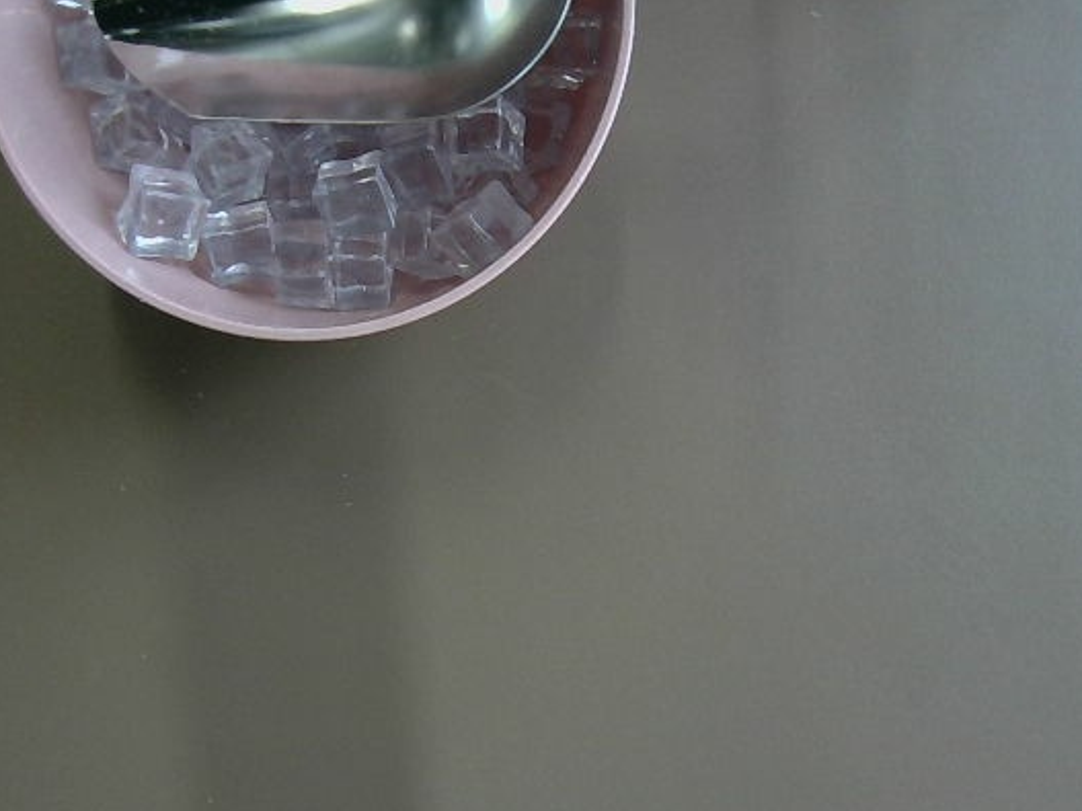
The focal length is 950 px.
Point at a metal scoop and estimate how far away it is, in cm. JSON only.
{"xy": [251, 42], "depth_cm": 29.2}
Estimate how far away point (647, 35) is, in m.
0.379
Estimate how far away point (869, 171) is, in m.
0.380
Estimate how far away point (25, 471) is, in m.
0.387
